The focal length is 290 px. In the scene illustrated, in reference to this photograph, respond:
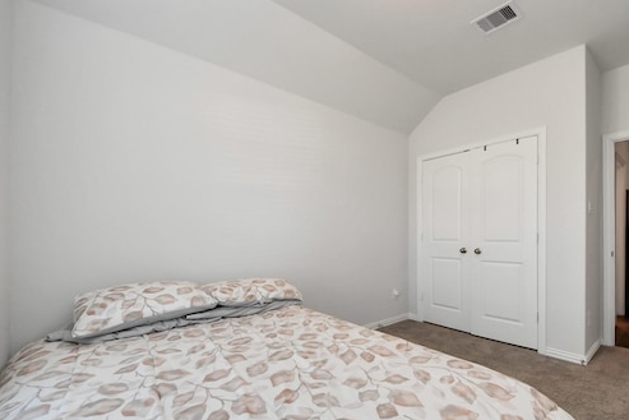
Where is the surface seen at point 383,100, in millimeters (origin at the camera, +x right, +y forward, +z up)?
(777, 3235, 1177)

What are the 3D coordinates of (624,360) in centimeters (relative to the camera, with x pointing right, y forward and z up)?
(264, 212, -128)

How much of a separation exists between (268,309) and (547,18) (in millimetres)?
2979

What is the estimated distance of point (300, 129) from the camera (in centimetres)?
289

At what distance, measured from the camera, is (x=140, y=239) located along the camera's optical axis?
2102mm

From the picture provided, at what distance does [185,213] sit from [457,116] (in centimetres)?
297

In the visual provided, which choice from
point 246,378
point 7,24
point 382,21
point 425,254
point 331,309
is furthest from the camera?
point 425,254

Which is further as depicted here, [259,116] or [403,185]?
[403,185]

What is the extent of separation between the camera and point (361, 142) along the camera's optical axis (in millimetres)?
3336

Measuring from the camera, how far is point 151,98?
7.34 ft

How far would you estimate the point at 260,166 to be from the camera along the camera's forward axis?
262 centimetres

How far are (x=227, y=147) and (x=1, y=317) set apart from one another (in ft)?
5.25

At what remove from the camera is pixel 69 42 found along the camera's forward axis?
2.02 metres

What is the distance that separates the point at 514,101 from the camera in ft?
9.20

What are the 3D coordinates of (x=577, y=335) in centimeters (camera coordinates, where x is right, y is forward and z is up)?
(224, 219, -106)

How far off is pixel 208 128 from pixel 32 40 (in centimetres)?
98

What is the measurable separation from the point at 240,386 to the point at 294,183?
2.00m

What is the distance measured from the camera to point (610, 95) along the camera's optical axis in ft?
8.79

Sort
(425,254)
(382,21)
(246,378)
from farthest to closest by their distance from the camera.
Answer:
(425,254)
(382,21)
(246,378)

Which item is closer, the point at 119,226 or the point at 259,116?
the point at 119,226

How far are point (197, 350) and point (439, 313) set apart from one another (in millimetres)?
2841

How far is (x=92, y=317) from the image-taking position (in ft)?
5.12

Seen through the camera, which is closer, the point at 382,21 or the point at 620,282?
the point at 382,21
